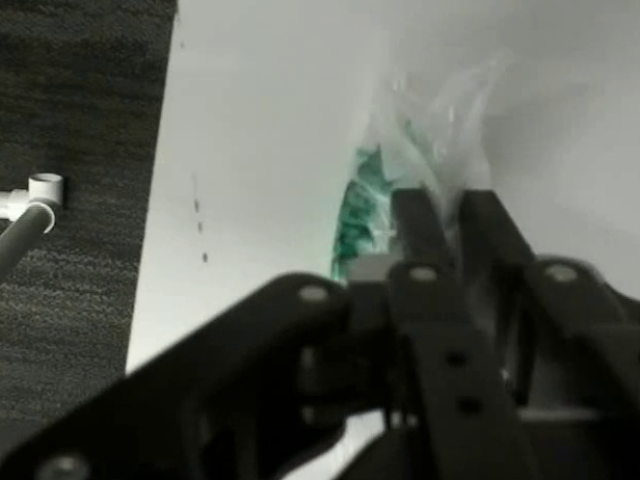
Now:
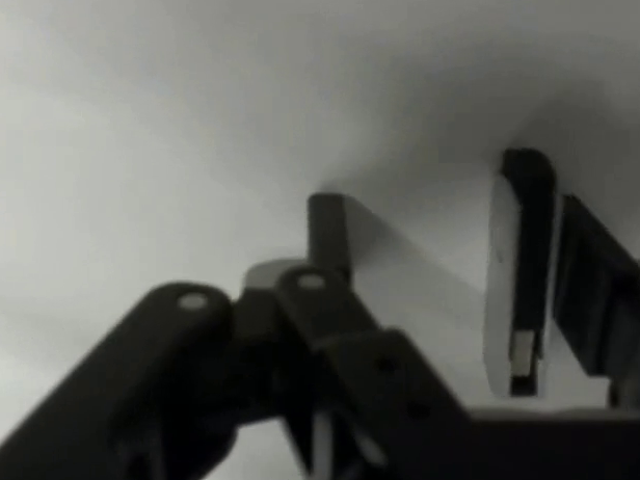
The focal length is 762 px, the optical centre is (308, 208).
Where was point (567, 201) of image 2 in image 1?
moved
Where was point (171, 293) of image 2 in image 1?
on the gripper
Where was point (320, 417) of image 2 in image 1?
on the gripper
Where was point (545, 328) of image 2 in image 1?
moved
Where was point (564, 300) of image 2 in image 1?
on the gripper
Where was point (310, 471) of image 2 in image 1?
on the gripper
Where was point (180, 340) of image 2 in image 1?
on the gripper
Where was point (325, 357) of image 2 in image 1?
on the gripper
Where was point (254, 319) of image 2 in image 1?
on the gripper
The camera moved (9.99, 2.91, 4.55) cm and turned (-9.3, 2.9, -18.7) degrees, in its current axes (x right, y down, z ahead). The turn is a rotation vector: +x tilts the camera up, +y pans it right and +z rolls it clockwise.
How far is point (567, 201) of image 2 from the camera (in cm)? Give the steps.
In image 1: it moved, so can't triangulate
Depth ~ 16.1 cm
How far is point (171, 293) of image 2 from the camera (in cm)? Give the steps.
In image 1: it moves with the camera, so can't triangulate
Depth ~ 11.7 cm
